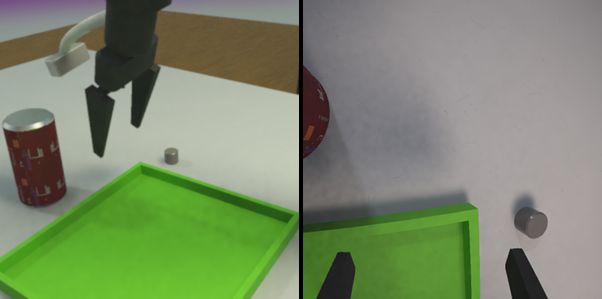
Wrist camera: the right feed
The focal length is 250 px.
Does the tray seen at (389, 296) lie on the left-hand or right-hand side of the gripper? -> left
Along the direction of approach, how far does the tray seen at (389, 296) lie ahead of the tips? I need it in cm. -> 3.4
